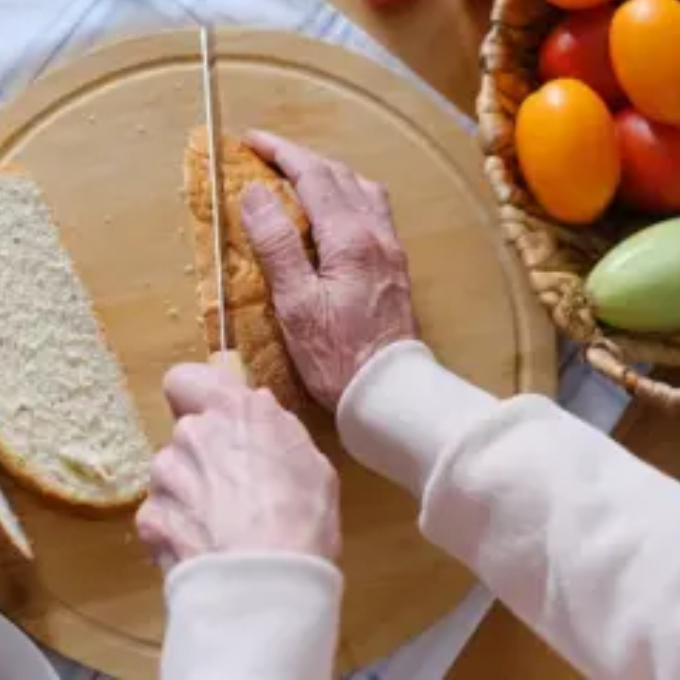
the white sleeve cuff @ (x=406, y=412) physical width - 7 cm
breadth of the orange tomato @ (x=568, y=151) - 5 cm
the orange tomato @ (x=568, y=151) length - 8 cm
